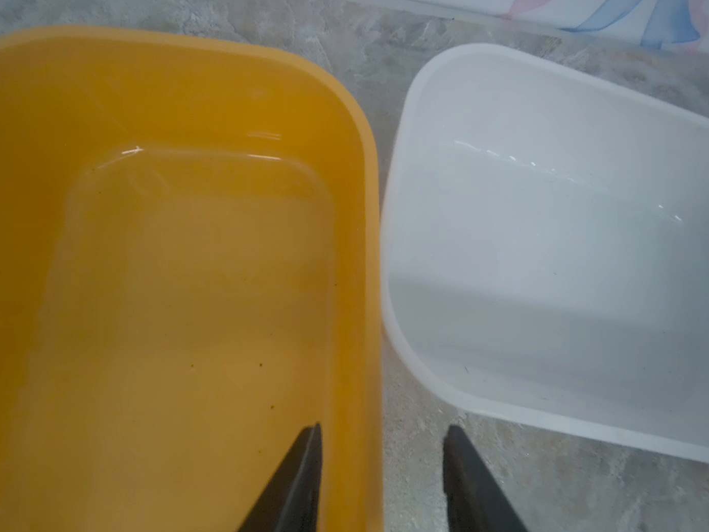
Question: I need to center on the yellow tub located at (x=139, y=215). Shift left or right?
Answer: Left.

